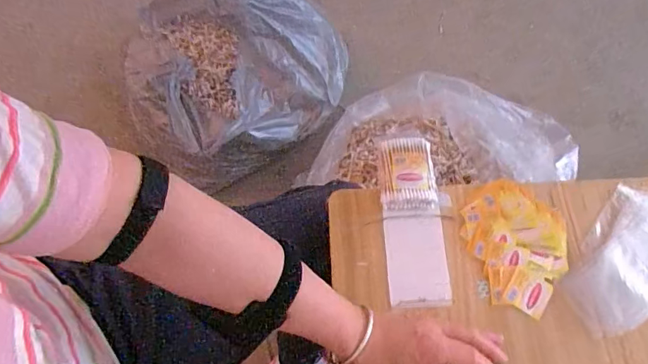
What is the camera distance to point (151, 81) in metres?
0.86

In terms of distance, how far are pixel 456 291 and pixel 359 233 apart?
0.12 meters

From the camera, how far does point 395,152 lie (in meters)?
0.50

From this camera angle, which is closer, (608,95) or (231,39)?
(231,39)

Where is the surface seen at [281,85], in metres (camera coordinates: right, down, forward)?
(-0.096, -0.219, 1.026)

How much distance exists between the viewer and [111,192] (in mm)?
284

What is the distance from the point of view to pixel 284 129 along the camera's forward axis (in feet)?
3.08

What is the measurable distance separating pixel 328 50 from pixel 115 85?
44.4cm

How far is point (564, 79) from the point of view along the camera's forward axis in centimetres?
128.8

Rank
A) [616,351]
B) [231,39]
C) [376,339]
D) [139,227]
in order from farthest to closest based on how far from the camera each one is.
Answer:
[231,39] > [616,351] > [376,339] > [139,227]

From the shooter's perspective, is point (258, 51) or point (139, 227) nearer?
point (139, 227)

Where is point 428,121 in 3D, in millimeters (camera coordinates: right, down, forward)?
(222, -129, 953)

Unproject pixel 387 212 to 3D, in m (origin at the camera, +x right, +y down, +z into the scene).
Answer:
(0.069, 0.032, 0.490)

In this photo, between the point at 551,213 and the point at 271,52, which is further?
the point at 271,52

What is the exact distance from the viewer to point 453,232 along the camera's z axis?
1.564ft

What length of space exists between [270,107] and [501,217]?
67.9cm

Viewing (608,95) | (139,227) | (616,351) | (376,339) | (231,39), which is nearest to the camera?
(139,227)

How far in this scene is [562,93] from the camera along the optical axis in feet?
4.21

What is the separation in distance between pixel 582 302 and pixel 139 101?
768mm

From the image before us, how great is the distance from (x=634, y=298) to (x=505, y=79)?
1.05 metres

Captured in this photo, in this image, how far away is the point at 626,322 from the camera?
0.44 meters

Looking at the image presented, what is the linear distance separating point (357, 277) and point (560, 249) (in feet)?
0.69

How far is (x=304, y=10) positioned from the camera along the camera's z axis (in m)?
0.96
